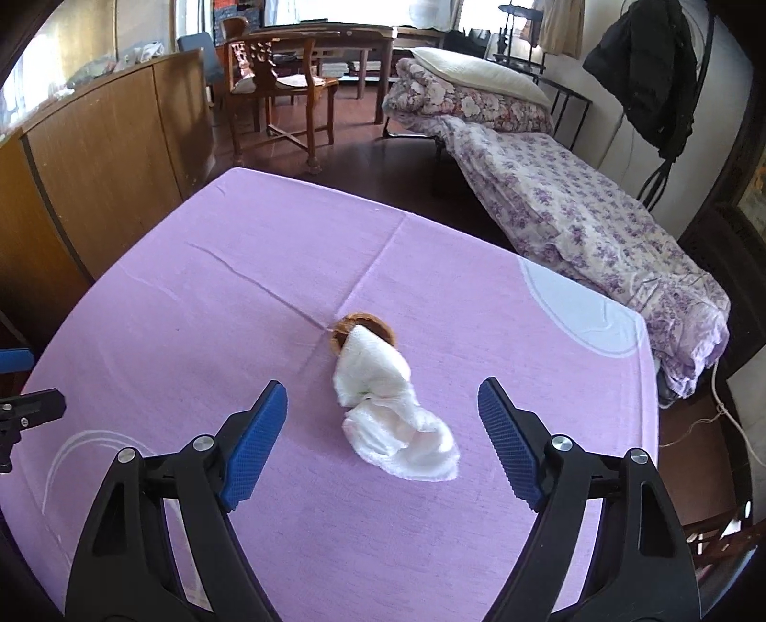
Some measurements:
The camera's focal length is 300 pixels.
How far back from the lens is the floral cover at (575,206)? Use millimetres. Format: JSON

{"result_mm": 619}

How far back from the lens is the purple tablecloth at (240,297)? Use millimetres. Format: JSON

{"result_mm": 181}

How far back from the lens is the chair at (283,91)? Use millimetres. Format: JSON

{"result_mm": 926}

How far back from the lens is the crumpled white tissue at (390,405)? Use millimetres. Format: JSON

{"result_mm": 126}

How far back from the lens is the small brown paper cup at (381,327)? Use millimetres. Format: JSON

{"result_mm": 158}

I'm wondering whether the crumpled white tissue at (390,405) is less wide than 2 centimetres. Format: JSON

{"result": false}

